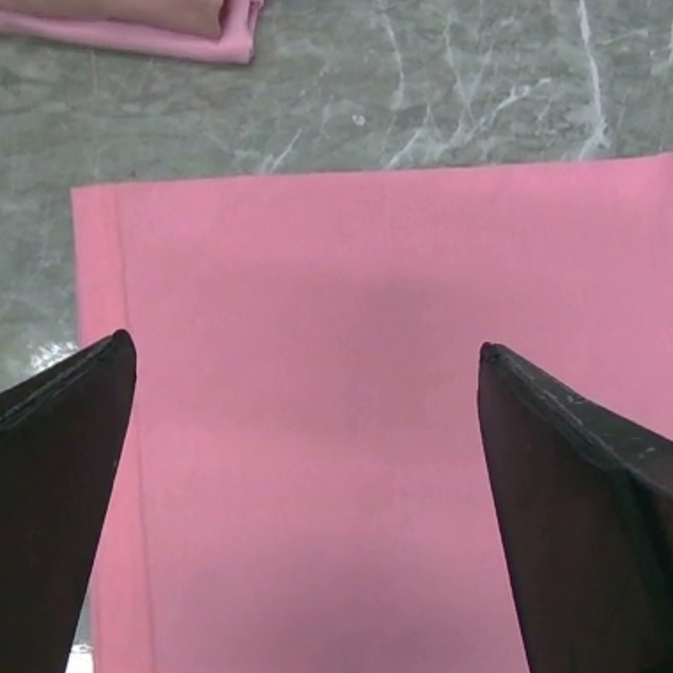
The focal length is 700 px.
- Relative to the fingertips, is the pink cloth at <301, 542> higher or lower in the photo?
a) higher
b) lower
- b)
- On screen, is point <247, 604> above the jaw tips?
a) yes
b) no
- b)
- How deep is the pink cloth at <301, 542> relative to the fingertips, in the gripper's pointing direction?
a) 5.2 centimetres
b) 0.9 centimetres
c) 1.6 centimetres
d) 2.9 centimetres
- d)
